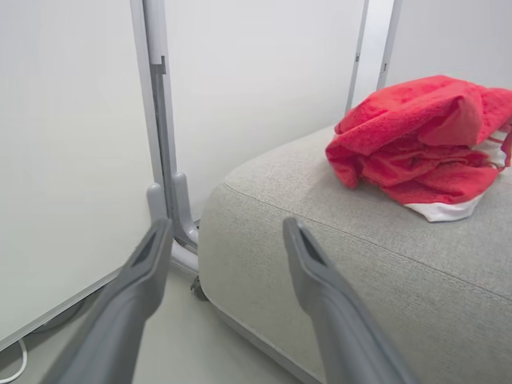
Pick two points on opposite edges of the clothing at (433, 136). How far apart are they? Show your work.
Actual size ~ 17.9 cm
Endpoints: (358, 105), (507, 167)
Apparent size = sqrt((507 - 358)**2 + (167 - 105)**2) = 161 px
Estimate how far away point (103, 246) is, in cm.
61.6
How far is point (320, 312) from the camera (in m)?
0.07
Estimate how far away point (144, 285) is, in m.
0.08
